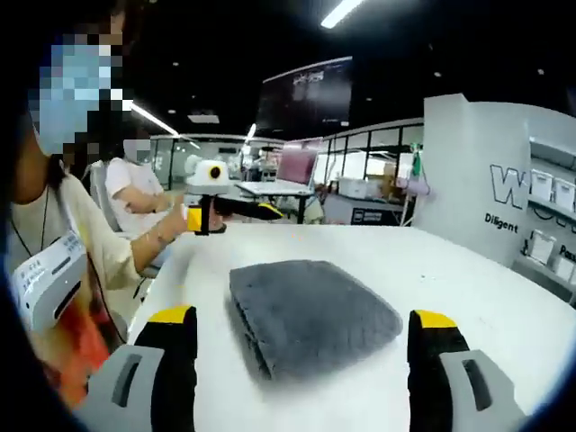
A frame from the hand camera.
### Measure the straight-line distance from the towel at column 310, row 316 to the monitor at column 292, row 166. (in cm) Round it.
83

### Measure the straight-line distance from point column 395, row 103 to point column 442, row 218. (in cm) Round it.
220

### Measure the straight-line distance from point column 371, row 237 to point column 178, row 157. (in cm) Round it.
608

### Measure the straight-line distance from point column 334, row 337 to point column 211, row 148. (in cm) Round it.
616

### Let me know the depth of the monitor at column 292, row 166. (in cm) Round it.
93

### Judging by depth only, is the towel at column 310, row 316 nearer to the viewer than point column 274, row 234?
Yes.

